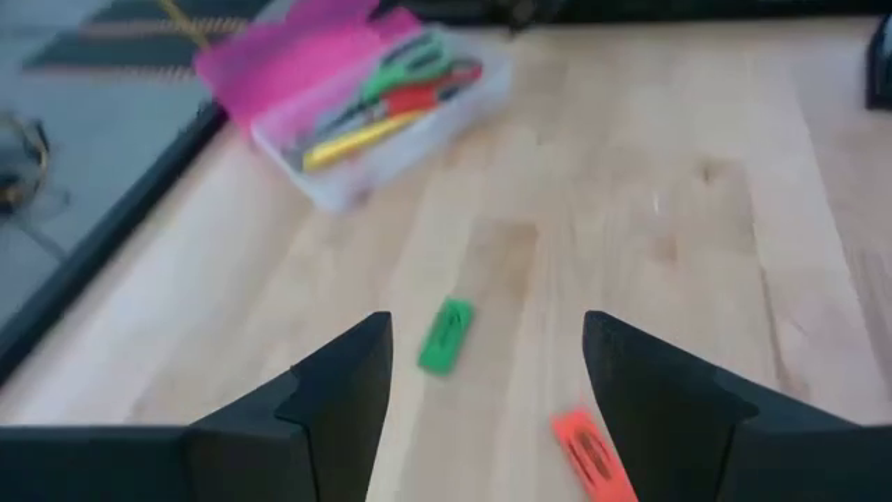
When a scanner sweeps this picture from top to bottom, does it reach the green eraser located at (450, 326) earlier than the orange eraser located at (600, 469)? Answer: yes
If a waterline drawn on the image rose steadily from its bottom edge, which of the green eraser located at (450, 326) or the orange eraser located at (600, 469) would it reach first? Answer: the orange eraser
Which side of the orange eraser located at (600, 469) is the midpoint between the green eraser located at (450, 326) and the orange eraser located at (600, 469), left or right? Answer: left
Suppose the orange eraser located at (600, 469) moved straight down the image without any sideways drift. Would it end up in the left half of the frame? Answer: no
